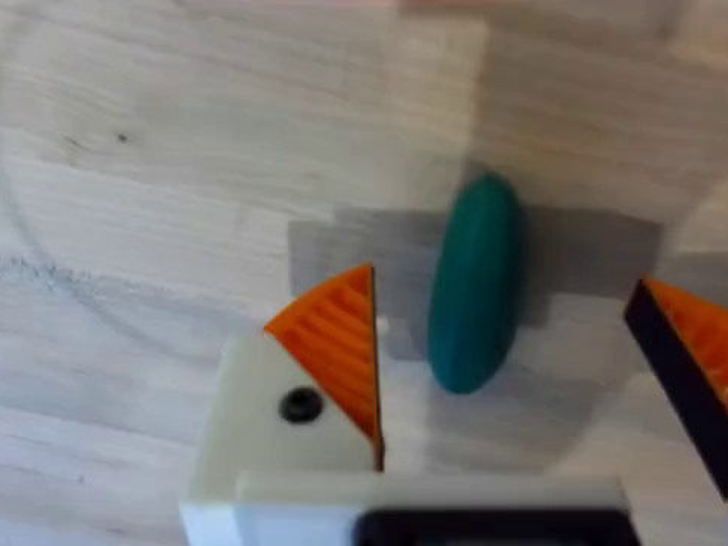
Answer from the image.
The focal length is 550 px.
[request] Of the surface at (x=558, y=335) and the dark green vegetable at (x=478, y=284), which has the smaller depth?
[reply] the dark green vegetable at (x=478, y=284)
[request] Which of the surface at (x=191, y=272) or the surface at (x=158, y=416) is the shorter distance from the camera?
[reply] the surface at (x=191, y=272)
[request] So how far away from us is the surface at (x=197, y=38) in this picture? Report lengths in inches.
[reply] around 7.6 in
